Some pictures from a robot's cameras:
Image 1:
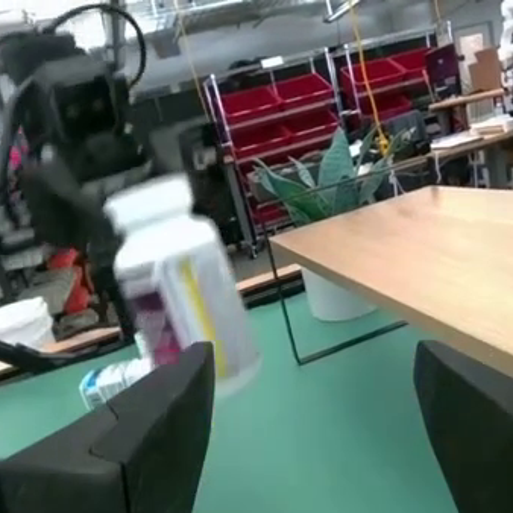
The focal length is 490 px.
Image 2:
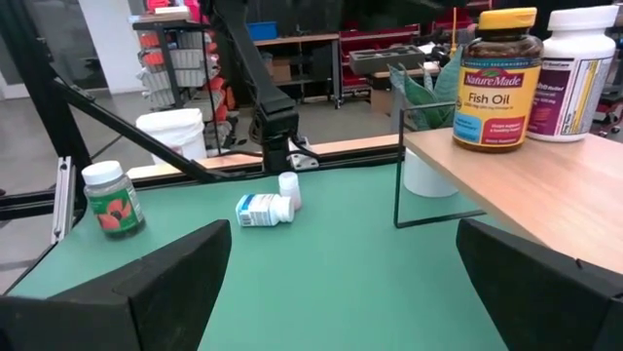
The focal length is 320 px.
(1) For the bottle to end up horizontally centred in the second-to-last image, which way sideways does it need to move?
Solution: Right.
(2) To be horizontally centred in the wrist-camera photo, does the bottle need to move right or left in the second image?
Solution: Left.
